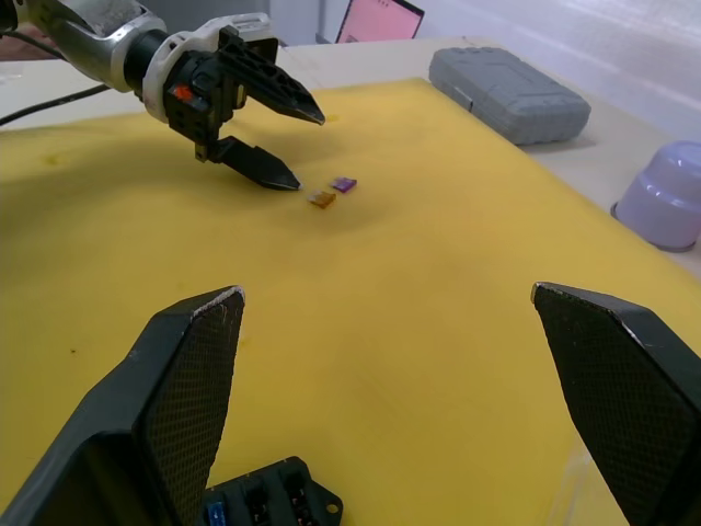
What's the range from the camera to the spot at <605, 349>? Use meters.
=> 0.076 m.
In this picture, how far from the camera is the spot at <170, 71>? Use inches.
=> 11.5 in.
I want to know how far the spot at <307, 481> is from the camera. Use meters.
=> 0.168 m.
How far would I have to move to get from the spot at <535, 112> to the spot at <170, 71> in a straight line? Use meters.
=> 0.414 m.
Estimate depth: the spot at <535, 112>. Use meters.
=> 0.521 m.
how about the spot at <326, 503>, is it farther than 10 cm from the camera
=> Yes.
